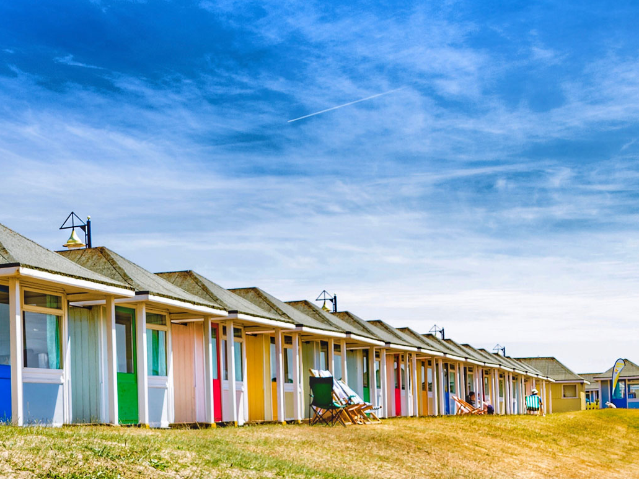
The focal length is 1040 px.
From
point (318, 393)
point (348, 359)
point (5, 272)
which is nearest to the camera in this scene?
point (5, 272)

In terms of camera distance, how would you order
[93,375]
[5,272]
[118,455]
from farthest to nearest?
1. [93,375]
2. [5,272]
3. [118,455]

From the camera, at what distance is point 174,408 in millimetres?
22141

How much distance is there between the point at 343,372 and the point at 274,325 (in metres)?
6.26

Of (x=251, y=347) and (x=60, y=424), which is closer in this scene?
(x=60, y=424)

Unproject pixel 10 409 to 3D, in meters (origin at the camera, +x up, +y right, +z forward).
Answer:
(-2.79, -5.05, 16.51)

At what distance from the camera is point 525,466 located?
2082 centimetres

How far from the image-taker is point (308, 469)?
14.9 m

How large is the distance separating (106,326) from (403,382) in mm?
22912

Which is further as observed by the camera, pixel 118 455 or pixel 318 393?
pixel 318 393

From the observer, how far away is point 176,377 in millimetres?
22336

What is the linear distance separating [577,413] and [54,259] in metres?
31.1

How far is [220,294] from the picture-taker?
24857 mm

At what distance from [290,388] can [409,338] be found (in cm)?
1507

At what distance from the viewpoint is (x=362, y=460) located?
56.9ft

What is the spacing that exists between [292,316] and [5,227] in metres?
12.1

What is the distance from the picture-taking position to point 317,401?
25.1 m

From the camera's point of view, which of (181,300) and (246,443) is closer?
(246,443)

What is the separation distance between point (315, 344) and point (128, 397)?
39.9 feet

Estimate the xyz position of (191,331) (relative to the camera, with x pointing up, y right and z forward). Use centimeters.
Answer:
(-208, -287, 2313)

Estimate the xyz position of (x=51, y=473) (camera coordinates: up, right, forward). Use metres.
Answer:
(-2.52, -2.87, 10.86)

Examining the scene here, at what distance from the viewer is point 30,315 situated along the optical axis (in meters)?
17.2

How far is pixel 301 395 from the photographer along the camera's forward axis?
27391mm
